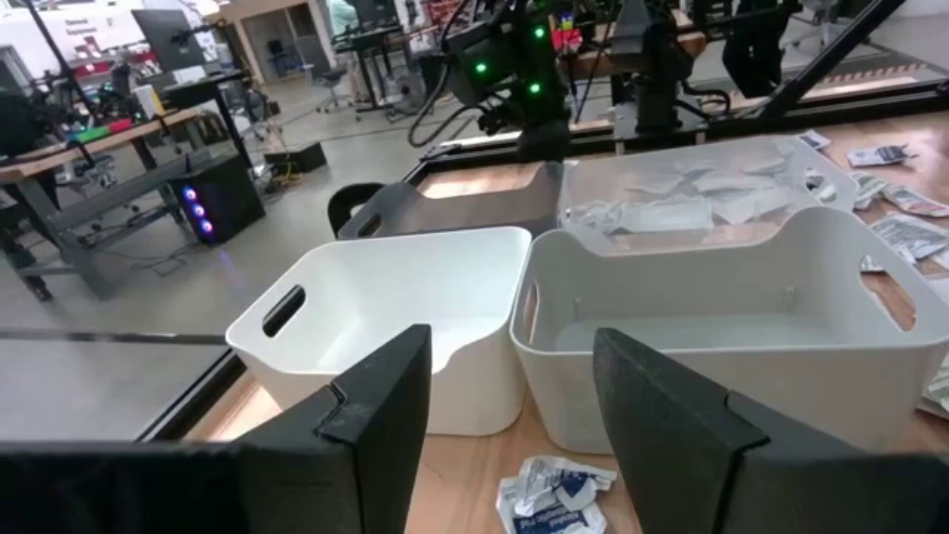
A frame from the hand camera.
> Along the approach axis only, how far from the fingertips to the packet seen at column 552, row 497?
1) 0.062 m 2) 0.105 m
2
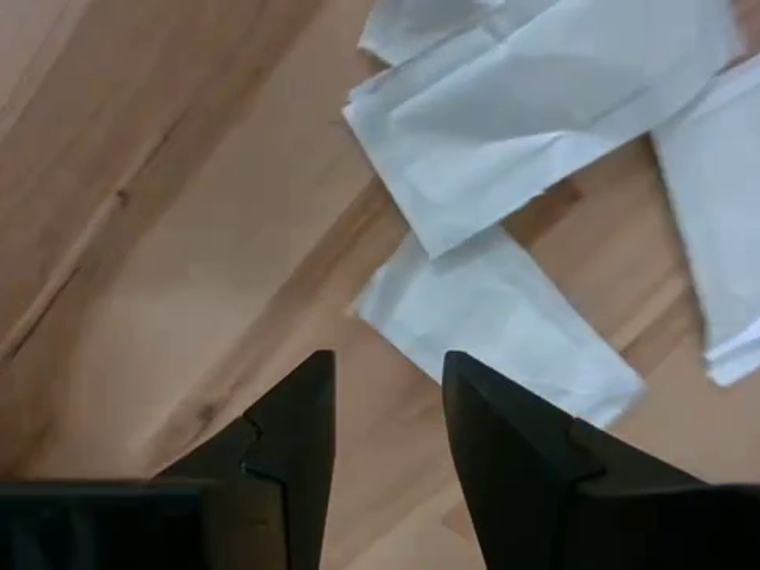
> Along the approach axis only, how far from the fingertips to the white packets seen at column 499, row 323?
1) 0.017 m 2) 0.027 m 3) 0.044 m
2
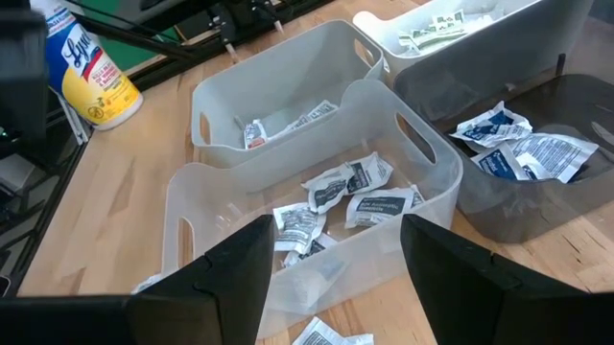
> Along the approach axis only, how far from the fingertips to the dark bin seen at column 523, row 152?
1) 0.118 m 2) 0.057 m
1
